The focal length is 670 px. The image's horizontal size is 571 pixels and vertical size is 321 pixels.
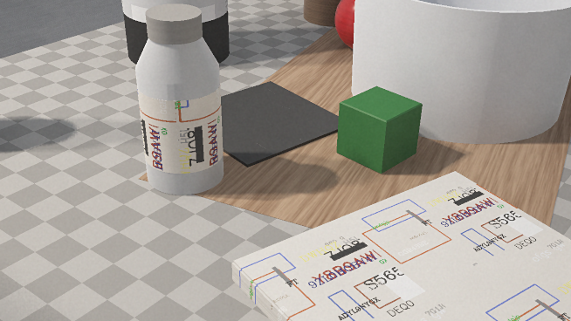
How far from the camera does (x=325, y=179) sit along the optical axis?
1.390ft

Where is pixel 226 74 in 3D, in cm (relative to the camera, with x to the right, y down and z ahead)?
(-4.9, -7.1, 56.5)

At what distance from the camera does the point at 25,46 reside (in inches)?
96.73

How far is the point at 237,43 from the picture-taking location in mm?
628

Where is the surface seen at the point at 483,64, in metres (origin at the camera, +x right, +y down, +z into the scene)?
(0.129, -0.063, 0.435)

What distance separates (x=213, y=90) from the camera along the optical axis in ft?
1.265

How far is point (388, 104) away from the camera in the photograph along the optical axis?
0.431 meters

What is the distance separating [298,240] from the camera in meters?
0.349

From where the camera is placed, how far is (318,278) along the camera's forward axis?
32.3cm

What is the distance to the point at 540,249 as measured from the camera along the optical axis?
13.52 inches

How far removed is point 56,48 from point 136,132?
183 mm
